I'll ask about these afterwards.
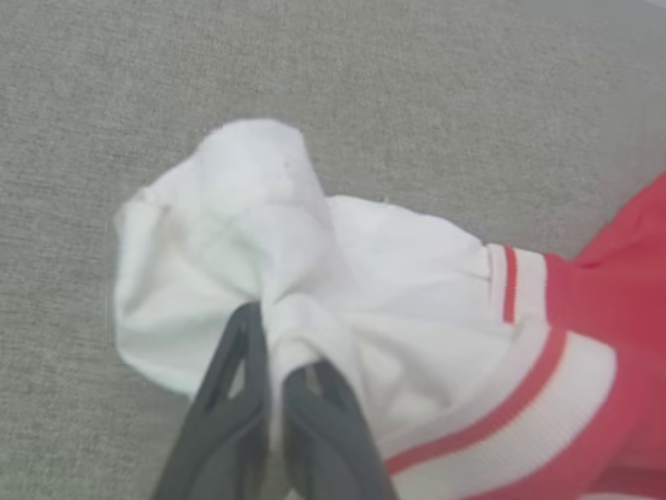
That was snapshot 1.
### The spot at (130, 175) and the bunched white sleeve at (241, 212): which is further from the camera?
spot at (130, 175)

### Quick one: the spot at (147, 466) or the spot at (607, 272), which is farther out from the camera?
spot at (607, 272)

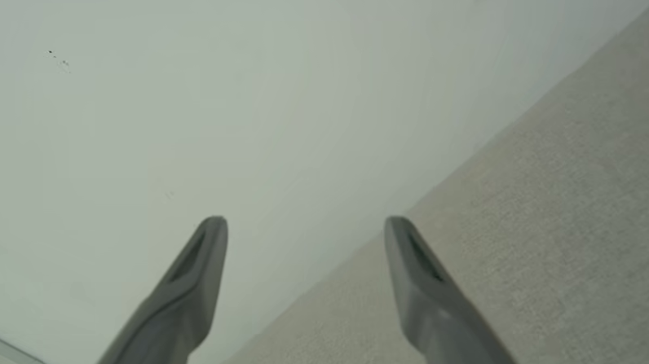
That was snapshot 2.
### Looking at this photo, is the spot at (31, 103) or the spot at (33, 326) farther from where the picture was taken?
spot at (33, 326)

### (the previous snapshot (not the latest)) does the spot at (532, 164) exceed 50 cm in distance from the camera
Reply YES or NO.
NO.

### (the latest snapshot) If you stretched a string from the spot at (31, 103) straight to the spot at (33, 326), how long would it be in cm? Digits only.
58.9

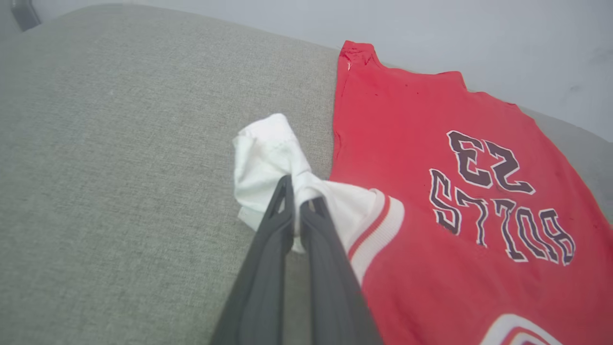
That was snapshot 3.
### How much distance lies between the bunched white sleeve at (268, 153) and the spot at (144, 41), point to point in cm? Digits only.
28.8

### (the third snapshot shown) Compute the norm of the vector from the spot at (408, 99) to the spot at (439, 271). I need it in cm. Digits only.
22.7

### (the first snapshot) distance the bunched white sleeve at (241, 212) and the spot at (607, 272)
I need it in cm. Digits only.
15.7

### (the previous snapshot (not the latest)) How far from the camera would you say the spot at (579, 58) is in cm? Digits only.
55.5

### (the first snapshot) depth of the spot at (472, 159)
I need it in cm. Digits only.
23.0

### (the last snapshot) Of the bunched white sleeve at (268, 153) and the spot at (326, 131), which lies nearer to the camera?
bunched white sleeve at (268, 153)

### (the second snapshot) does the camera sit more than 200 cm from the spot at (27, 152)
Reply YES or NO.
NO.

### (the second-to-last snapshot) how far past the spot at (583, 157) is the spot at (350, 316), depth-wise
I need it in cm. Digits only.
10.1

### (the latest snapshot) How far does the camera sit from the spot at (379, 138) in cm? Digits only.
24.4

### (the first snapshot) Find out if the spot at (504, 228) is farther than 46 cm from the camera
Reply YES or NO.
NO.

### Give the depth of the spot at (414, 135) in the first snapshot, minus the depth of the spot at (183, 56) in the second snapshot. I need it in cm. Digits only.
-36.9

